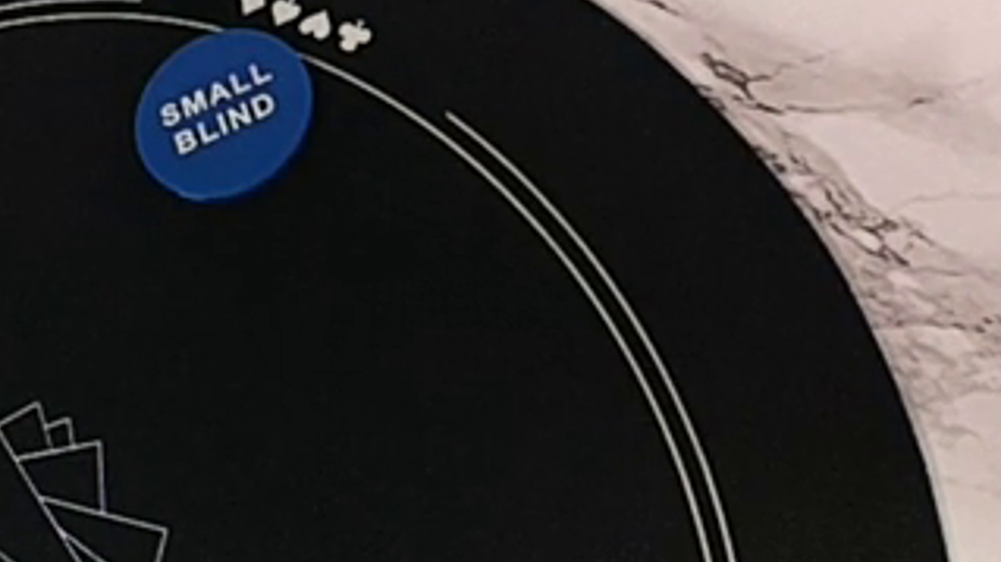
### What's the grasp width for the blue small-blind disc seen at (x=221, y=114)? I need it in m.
Roughly 0.048 meters

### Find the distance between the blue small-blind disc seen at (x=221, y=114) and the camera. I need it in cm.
Roughly 27.5 centimeters

